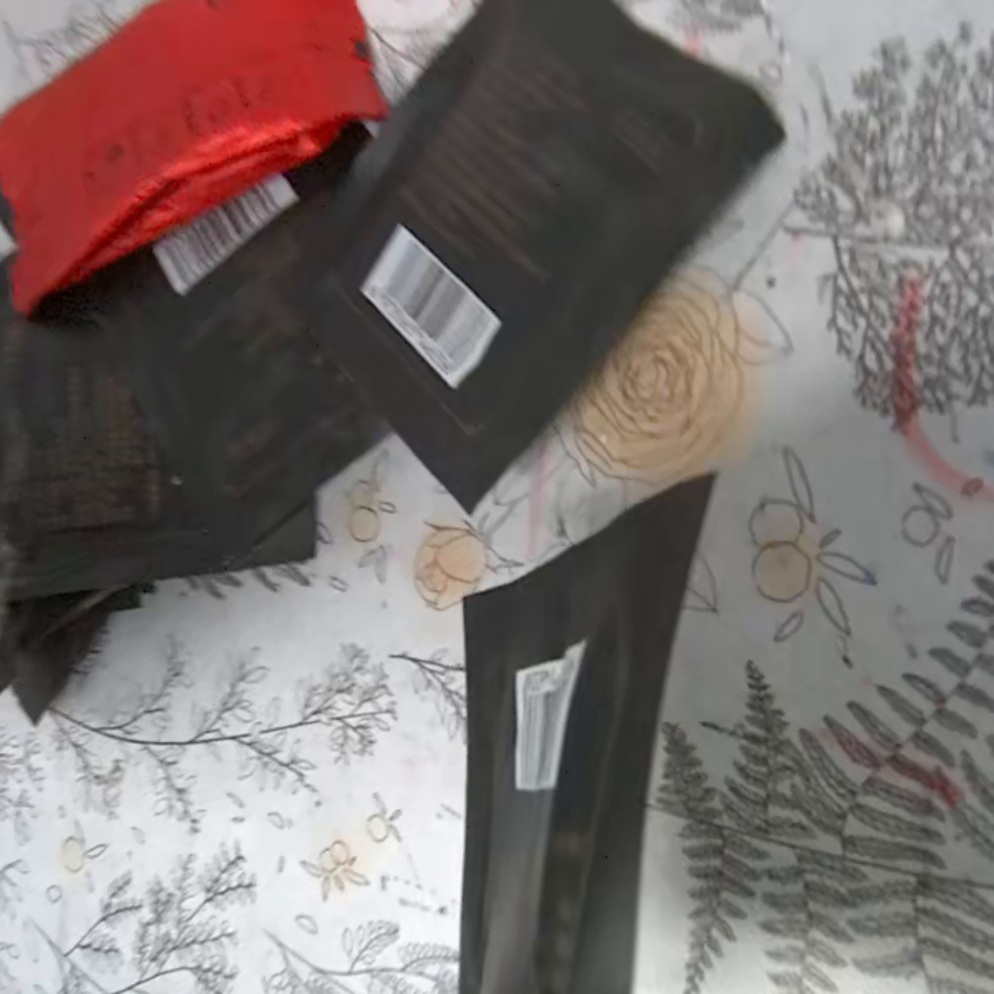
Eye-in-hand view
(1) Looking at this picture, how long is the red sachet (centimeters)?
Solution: approximately 10.0 cm
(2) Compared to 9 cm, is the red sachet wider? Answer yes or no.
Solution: no
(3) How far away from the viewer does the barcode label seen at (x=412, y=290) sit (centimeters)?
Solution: approximately 19.4 cm
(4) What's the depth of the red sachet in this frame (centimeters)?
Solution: approximately 20.6 cm
